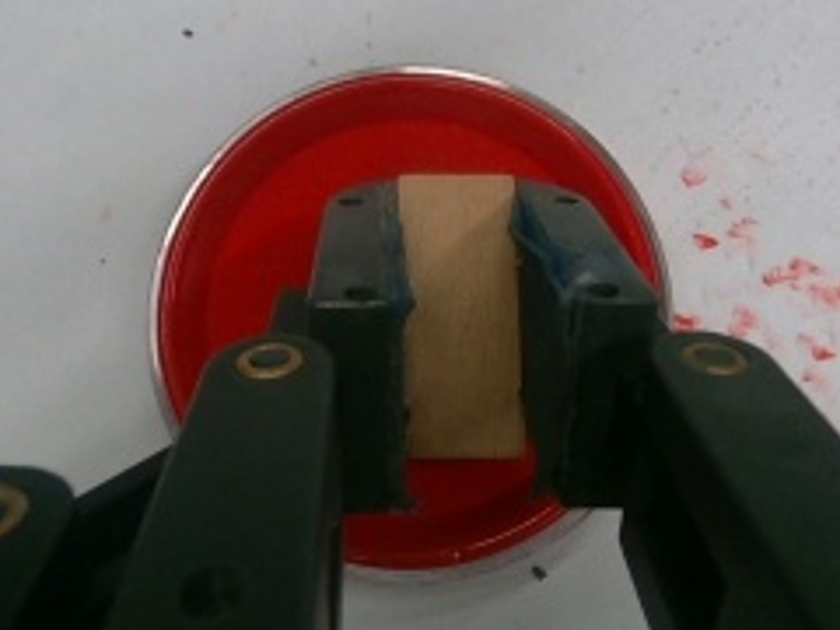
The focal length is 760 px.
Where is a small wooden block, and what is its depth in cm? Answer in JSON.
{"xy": [460, 334], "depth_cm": 10.2}
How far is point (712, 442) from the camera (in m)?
0.07
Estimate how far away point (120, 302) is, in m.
0.13
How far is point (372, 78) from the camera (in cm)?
12.0
